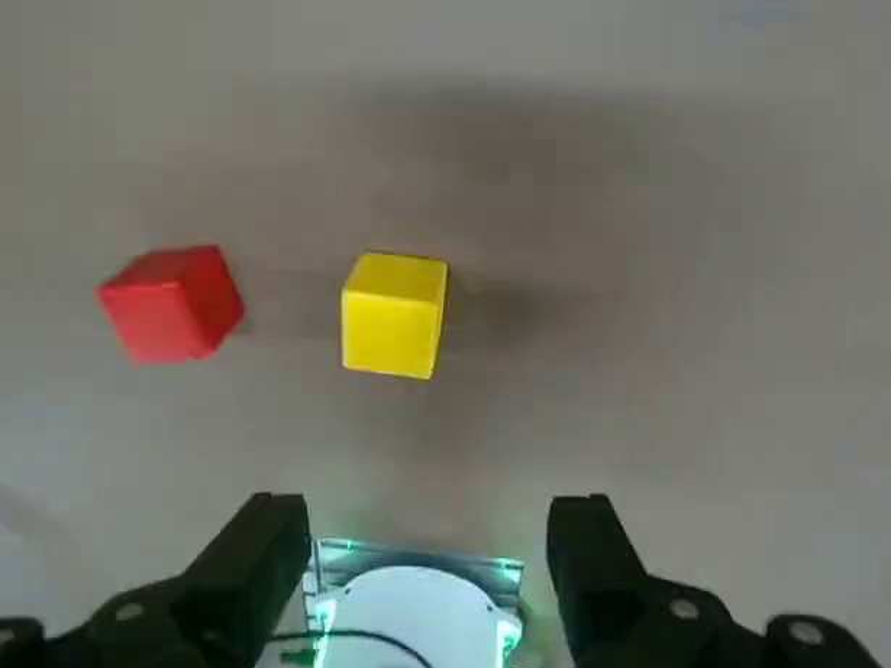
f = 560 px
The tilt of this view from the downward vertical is 33°.
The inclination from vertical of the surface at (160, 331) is 89°.
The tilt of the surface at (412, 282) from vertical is 1°.
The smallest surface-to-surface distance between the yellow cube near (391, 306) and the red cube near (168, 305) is 7.4 centimetres.
